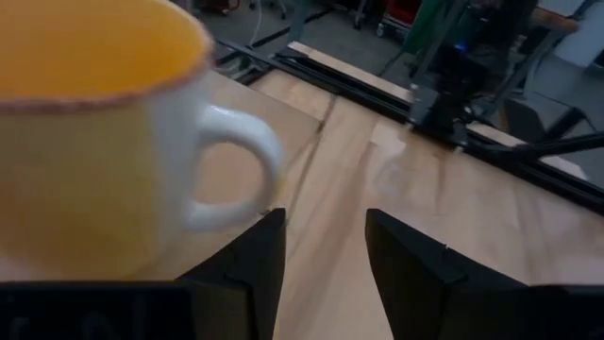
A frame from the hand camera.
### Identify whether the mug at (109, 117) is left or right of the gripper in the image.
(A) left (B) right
A

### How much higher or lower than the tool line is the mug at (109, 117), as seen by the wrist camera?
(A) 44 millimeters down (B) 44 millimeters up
B

